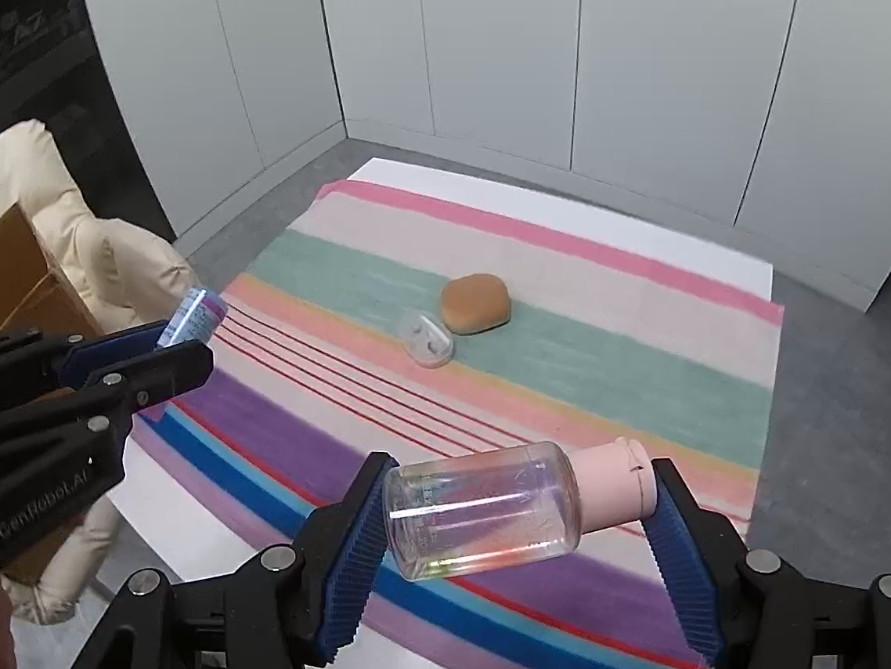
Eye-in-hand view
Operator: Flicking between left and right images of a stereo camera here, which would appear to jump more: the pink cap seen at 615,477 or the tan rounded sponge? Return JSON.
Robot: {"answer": "the pink cap"}
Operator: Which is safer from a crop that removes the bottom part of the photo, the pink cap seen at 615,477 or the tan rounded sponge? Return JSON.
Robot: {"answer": "the tan rounded sponge"}
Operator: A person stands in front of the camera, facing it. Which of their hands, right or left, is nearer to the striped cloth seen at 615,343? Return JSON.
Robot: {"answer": "left"}
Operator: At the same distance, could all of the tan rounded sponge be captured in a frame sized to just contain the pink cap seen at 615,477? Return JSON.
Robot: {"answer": "no"}
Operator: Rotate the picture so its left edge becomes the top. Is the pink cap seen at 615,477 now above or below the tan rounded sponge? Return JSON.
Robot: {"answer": "below"}
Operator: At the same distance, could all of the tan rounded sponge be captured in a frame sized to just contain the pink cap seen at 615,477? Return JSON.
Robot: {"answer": "no"}
